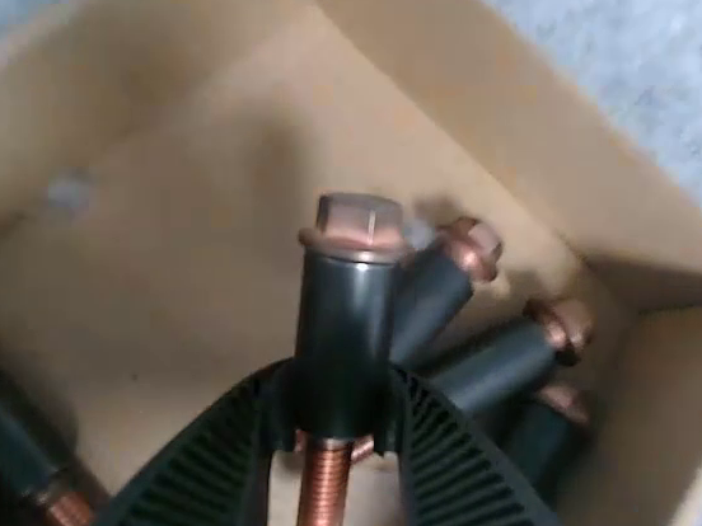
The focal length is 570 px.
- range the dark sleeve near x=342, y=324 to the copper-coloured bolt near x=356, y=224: 20 millimeters.
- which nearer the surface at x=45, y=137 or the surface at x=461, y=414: The surface at x=461, y=414.
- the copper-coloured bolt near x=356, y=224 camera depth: 110 millimeters.
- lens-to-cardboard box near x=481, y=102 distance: 158 millimeters.
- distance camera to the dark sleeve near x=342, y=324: 111 millimeters.
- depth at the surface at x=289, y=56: 177 millimeters.
